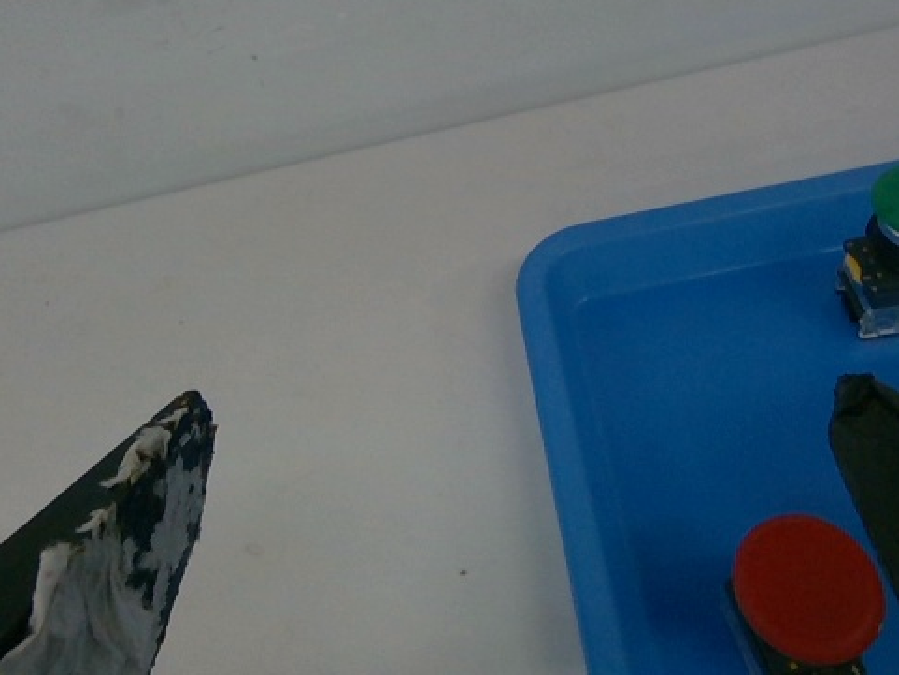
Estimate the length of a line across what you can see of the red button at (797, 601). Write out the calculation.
True size ≈ 3.7 cm
Edges: (761, 638), (856, 542)
Size in pixels = sqrt((856 - 761)^2 + (638 - 542)^2) = 135 px
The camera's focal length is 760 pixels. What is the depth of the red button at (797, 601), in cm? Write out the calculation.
Distance from the camera = focal length * true size / size in pixels = 760 * 3.7 / 135 = 20.8 cm
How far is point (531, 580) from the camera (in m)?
0.290
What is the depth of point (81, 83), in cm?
47.4
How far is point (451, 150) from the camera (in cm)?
47.4
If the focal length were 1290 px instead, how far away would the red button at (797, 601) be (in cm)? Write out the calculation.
Distance from the camera = focal length * true size / size in pixels = 1290 * 3.7 / 135 = 35.4 cm
